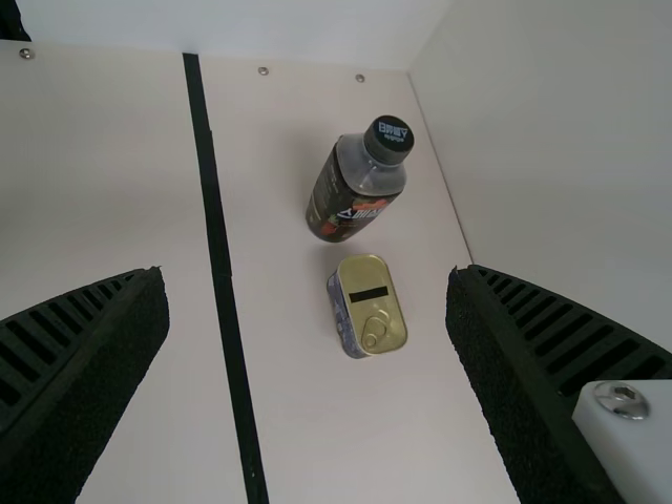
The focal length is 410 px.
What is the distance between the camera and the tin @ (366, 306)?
40.9 centimetres or so.

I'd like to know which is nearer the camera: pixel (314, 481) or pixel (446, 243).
Pixel (314, 481) is in front.

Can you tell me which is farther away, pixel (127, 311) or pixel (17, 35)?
Pixel (17, 35) is deeper.

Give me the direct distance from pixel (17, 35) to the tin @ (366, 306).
approx 46.9 centimetres

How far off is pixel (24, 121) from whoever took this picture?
The depth is 41.0 centimetres.

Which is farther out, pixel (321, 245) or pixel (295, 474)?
Pixel (321, 245) is further.

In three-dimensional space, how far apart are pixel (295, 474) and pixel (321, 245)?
~23.1 centimetres

